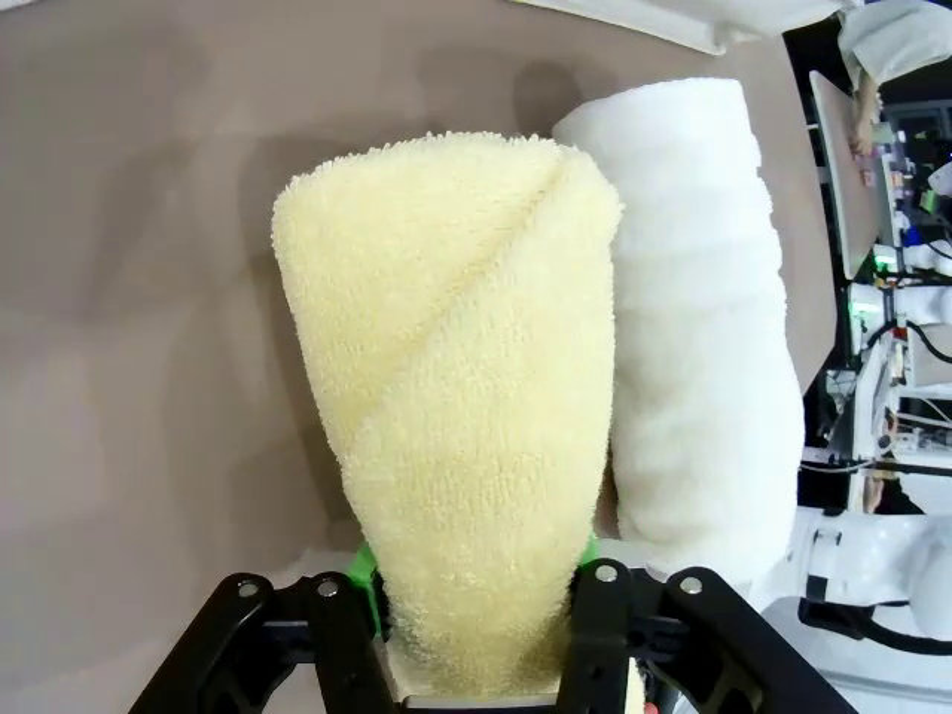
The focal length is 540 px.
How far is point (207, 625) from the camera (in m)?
0.086
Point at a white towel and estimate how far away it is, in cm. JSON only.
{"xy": [708, 409], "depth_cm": 18.6}
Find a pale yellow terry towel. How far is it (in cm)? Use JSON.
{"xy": [444, 261], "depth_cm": 9.3}
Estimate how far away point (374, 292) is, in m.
0.094
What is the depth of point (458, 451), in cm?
9.7
